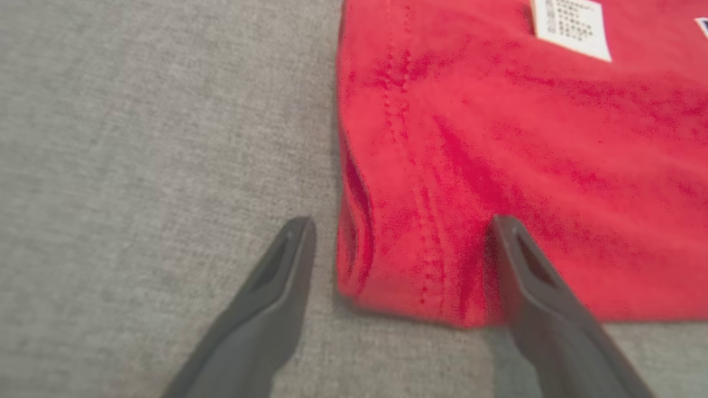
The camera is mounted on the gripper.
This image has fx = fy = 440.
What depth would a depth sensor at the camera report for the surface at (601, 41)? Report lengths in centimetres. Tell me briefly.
Somewhere near 13.7 centimetres.

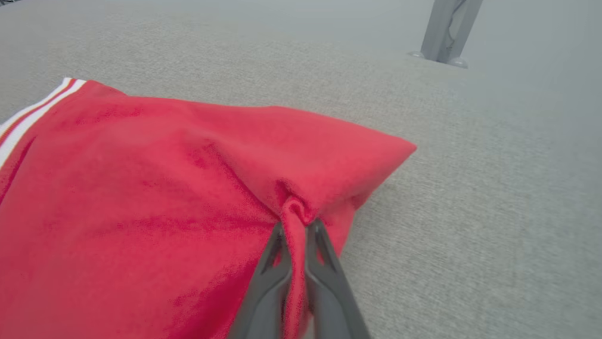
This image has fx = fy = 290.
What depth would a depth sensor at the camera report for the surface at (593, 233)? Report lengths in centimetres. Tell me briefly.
Somewhere near 15.6 centimetres.

